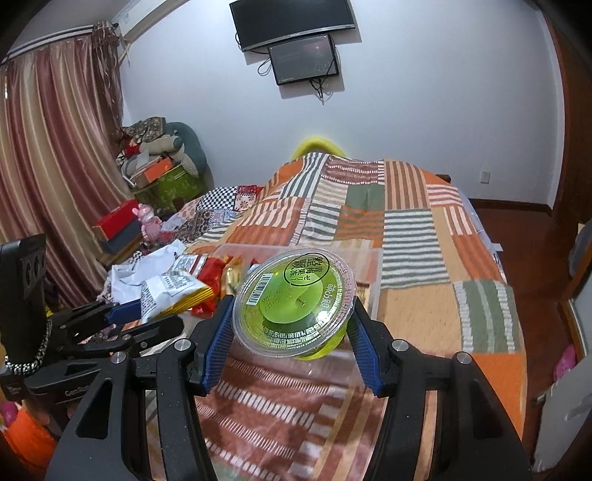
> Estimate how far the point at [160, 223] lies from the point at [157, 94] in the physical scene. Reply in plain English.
A string stretched from the point at [157, 94] to the point at [160, 223] would measure 1.32 m.
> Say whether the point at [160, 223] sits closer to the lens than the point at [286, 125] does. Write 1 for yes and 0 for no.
1
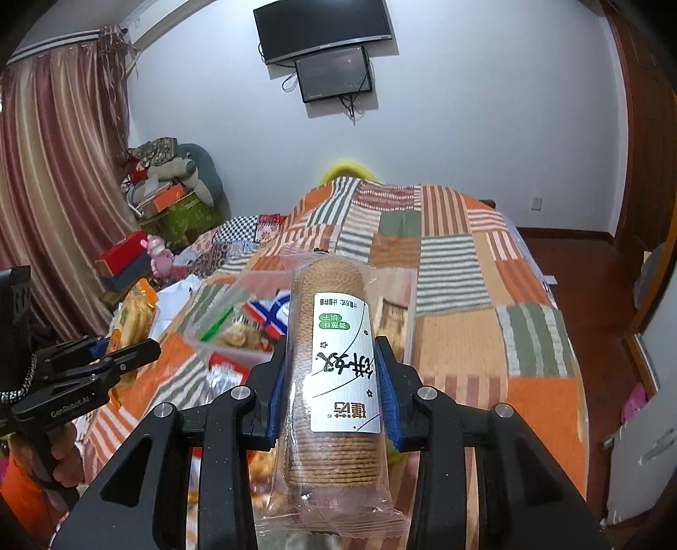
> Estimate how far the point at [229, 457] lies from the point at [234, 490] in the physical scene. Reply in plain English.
A string stretched from the point at [234, 490] to the point at [229, 457] would measure 0.01 m.
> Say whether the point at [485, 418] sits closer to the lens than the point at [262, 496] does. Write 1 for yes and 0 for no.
1
